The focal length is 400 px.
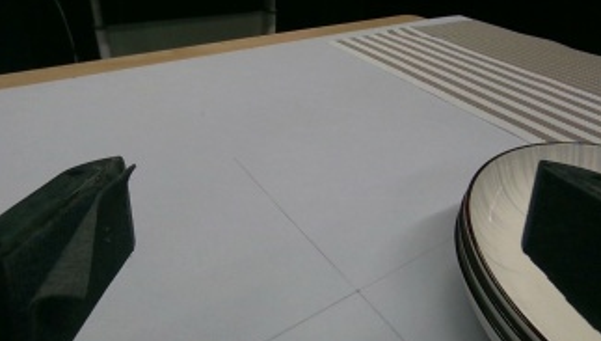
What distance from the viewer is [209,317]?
0.613 feet

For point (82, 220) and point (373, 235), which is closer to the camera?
point (82, 220)

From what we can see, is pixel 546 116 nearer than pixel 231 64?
Yes

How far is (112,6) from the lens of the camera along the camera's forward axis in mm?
1462

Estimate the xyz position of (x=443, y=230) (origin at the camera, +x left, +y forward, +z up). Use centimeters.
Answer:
(-8.5, 24.5, -3.5)

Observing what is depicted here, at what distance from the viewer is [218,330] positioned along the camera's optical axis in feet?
0.596

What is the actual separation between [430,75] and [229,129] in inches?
9.46

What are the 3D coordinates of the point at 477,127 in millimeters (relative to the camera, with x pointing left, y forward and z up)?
(-152, 349, 37)

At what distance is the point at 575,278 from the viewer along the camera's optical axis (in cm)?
7.9

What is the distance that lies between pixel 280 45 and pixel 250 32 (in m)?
1.255

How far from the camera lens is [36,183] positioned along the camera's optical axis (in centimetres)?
25.4

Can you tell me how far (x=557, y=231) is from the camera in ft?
0.272

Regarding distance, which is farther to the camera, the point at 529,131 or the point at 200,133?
the point at 529,131

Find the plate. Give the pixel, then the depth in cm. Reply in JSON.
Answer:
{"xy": [503, 209], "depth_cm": 21.8}

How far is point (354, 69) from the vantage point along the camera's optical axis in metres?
0.441

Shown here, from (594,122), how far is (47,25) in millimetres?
1660

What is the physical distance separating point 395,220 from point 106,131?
22.9 centimetres

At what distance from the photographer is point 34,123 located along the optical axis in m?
0.316
